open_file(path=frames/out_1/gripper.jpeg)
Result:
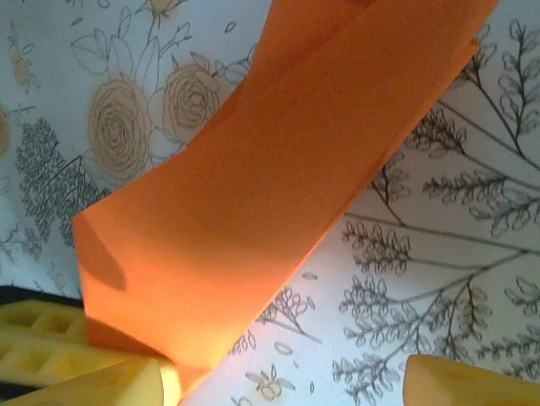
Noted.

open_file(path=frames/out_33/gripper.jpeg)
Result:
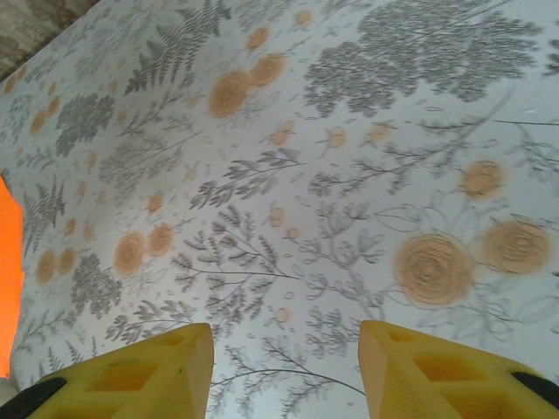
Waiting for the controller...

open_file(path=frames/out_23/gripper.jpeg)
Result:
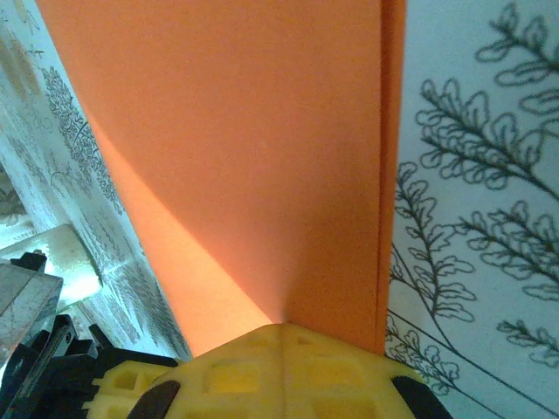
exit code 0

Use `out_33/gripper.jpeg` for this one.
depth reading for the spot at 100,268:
336 millimeters
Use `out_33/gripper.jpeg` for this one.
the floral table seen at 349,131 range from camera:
232 millimeters
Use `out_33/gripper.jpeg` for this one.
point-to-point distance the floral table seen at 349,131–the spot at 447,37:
83 millimeters
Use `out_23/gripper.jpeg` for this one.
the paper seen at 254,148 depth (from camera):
69 millimeters
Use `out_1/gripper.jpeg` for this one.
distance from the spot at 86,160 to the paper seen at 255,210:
107 millimeters
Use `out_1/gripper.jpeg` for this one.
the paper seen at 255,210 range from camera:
104 millimeters
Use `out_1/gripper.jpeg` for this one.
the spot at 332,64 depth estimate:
94 millimeters
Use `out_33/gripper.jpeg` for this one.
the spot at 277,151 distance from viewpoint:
259 millimeters
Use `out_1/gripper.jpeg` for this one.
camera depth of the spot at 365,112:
94 millimeters
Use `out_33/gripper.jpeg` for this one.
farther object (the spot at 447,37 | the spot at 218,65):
the spot at 218,65
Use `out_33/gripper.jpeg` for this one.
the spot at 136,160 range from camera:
348 millimeters
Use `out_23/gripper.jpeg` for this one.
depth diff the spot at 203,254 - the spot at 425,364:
46 millimeters
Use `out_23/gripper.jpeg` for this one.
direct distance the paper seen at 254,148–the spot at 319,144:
17 millimeters
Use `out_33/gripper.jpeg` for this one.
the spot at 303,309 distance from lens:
217 millimeters
